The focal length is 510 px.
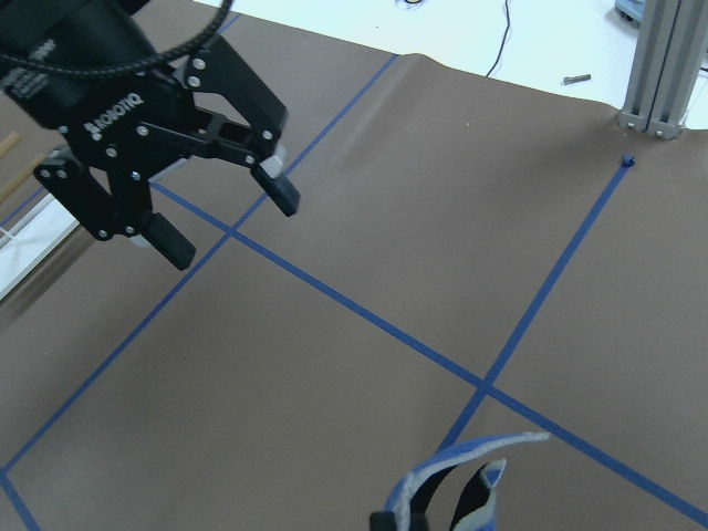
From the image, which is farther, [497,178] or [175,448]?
[497,178]

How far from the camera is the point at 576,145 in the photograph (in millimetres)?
638

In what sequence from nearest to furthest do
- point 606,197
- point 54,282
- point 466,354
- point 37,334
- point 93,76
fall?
1. point 93,76
2. point 466,354
3. point 606,197
4. point 37,334
5. point 54,282

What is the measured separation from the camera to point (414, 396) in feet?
1.706

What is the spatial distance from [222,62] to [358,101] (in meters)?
0.547

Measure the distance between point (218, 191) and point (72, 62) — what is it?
0.515 m

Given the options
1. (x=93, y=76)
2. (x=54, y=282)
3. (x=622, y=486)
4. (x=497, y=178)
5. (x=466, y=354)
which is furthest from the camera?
(x=54, y=282)

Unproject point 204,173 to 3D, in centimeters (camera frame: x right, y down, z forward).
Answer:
(-23.5, -14.1, 79.7)

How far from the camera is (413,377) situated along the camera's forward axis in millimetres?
531

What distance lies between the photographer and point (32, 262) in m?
0.784

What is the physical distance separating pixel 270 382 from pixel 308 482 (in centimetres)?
11.8

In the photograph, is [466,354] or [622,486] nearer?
[622,486]

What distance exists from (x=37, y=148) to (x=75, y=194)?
805 mm

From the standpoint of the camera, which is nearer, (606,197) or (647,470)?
(647,470)

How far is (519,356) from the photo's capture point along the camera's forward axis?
514 millimetres

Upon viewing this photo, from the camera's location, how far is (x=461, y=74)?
764 millimetres

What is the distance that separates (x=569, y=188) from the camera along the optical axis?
1.993ft

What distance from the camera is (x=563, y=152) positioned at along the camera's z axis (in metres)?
0.638

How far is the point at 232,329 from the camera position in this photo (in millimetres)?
623

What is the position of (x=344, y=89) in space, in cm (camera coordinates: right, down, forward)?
(-1.7, -28.0, 81.9)

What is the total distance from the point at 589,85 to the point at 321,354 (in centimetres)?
62.3

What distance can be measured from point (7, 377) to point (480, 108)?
73.7 cm

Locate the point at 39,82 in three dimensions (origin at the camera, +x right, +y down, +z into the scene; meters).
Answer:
(-0.159, -0.091, 0.256)
